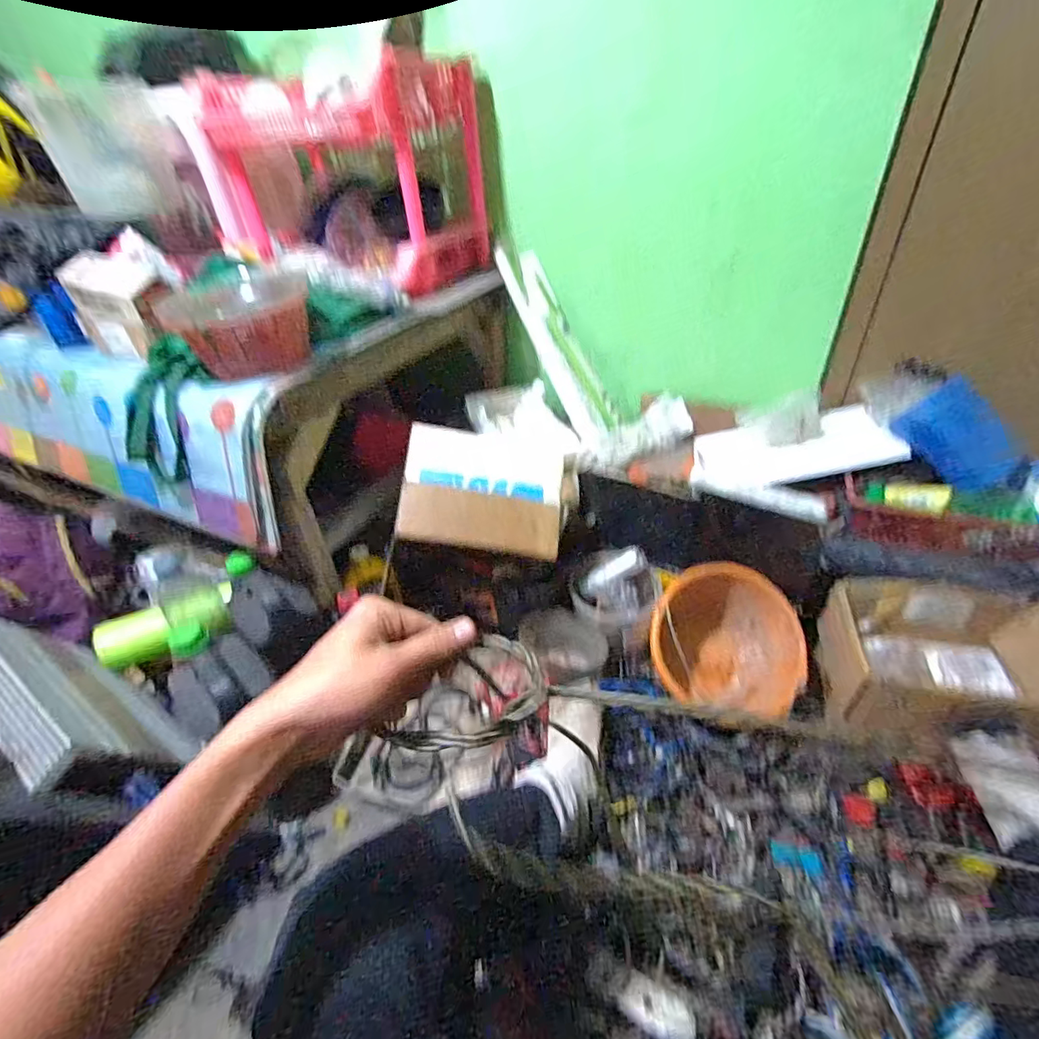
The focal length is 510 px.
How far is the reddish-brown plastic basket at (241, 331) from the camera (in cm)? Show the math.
Edges: (153, 314), (308, 314)
Physical size ≈ 23.1 cm
Size in the image = 308 - 153 = 155 px
Depth = focal length × physical size / size in the image = 510 × 23.1 / 155 = 76.0 cm
